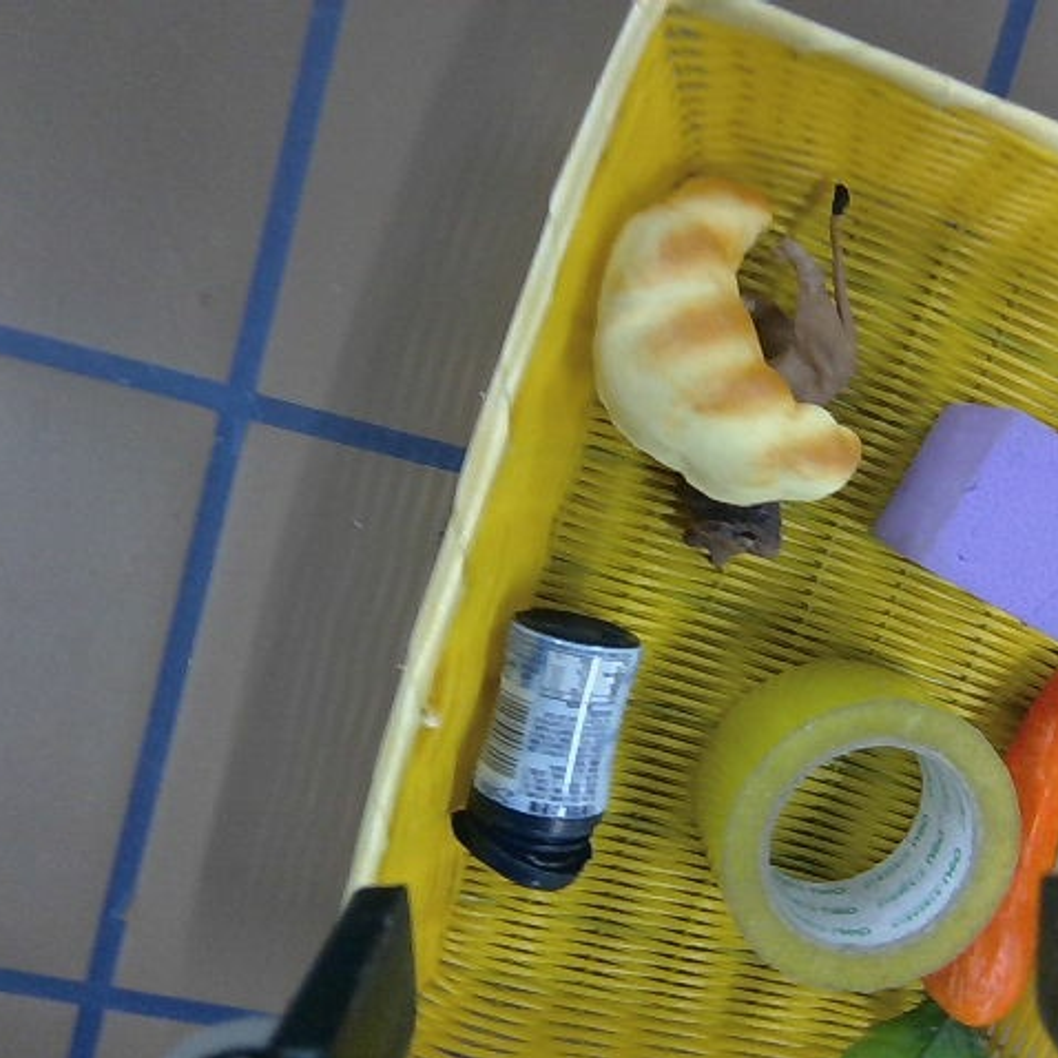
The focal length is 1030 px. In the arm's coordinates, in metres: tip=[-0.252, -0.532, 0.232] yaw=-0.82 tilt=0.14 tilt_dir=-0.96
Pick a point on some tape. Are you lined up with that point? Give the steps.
Tape: at (882, 928)
Where the gripper would land: (596, 620)
Error right in the picture ≈ 0.103 m
Error up in the picture ≈ -0.122 m
Picture right, in the arm's axes = (cos(yaw), sin(yaw)) = (cos(-0.82), sin(-0.82)) = (0.682, -0.731)
Picture up, in the arm's axes = (-sin(yaw), cos(yaw)) = (0.731, 0.682)
Move = error right × picture right + error up × picture up = 0.103 × (0.682, -0.731) + (-0.122) × (0.731, 0.682) = (-0.019, -0.158) m
Goal = tip + move = (-0.252, -0.532) + (-0.019, -0.158) = (-0.271, -0.690) m
Distance to move = √((-0.019)² + (-0.158)²) = 0.159 m
Lined up (within 0.02 m)? 0.159 ≥ 0.02, so no
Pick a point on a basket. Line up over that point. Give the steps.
Basket: at (1039, 271)
Where the gripper would land: (596, 620)
Error right in the picture ≈ 0.173 m
Error up in the picture ≈ 0.121 m
Picture right, in the arm's axes = (cos(yaw), sin(yaw)) = (cos(-0.82), sin(-0.82)) = (0.682, -0.731)
Picture up, in the arm's axes = (-sin(yaw), cos(yaw)) = (0.731, 0.682)
Move = error right × picture right + error up × picture up = 0.173 × (0.682, -0.731) + 0.121 × (0.731, 0.682) = (0.206, -0.044) m
Goal = tip + move = (-0.252, -0.532) + (0.206, -0.044) = (-0.046, -0.576) m
Distance to move = √(0.206² + (-0.044)²) = 0.211 m
Already lined up (within 0.02 m)? 0.211 ≥ 0.02, so no
